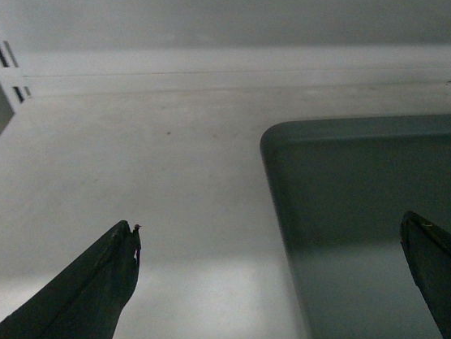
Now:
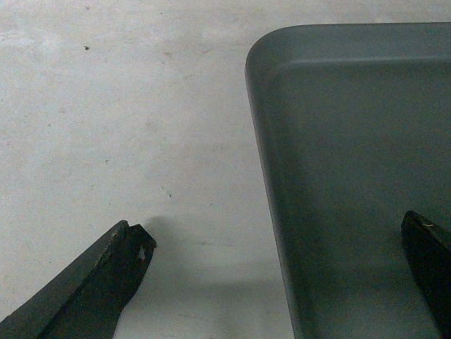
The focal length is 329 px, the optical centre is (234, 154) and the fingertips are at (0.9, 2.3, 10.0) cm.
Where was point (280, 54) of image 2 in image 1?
[278, 136]
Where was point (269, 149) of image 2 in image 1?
[274, 188]
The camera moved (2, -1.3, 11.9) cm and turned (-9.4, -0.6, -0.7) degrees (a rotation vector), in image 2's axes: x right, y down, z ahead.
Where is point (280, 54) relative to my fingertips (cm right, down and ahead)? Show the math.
Match in image 1: (278, 136)
Lens distortion: small
With the camera's turn undone = (278, 136) rotated by (9.4, 0.6, 0.7) degrees = (283, 81)
Parallax in y = 81 - 54 = 27 px
Pixels from centre = 81 - 154 = -73 px
Depth = (focal length * move down - pixels from centre * move ahead) / parallax = (329 * (-1.3) - (-73) * 11.9) / 27 = (-427.7 - (-868.7)) / 27 = 441 / 27 = 16.3 cm
Right of the camera = (x - centre x) * depth / focal length = (280 - 234) * 16.3 / 329 = 2.3 cm
Down from the camera = (y - centre y) * depth / focal length = (54 - 154) * 16.3 / 329 = -5.0 cm
From the fingertips = (right, down, depth) - fingertips = (2.3, -5.0, 16.3) - (0.9, 2.3, 10.0) = (1.4, -7.3, 6.3) cm
If I closed now, would that point be between the fingertips? no
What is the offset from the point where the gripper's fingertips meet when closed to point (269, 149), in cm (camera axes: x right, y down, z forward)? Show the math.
Match in image 1: (274, 188)
Lens distortion: small, but there's too little parallax to triangulate reliably
Depth by eye ~ 12.6 cm
Right of the camera = (x - centre x) * depth / focal length = (269 - 234) * 12.6 / 329 = 1.3 cm
Down from the camera = (y - centre y) * depth / focal length = (149 - 154) * 12.6 / 329 = -0.2 cm
From the fingertips = (right, down, depth) - fingertips = (1.3, -0.2, 12.6) - (0.9, 2.3, 10.0) = (0.4, -2.5, 2.6) cm
If I closed now, would that point be between the fingertips? no
